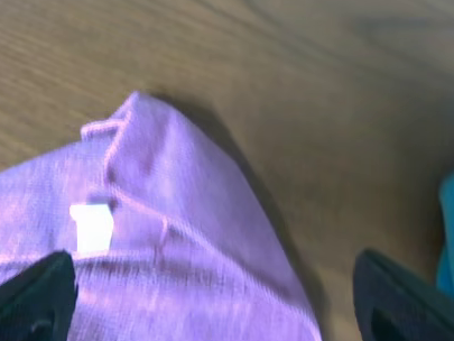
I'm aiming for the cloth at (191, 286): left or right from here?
left
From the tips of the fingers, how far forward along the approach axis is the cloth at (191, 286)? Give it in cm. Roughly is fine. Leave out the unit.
10
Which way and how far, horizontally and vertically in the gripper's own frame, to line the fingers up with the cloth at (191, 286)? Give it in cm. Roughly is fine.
left by 1, down by 10
